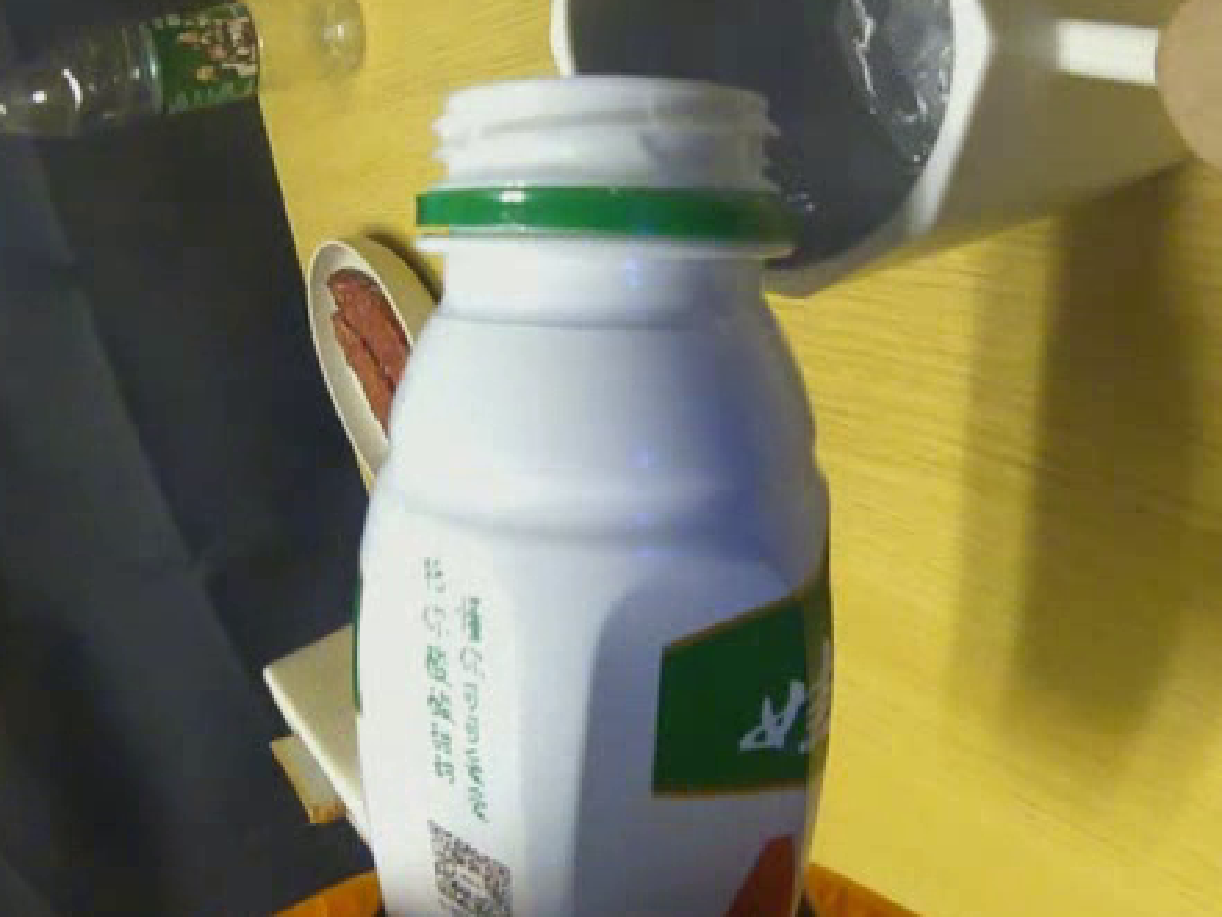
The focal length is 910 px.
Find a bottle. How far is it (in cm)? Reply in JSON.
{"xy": [599, 494], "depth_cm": 8.1}
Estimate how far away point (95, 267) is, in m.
0.65
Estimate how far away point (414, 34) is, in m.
0.38
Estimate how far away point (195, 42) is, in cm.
37.6
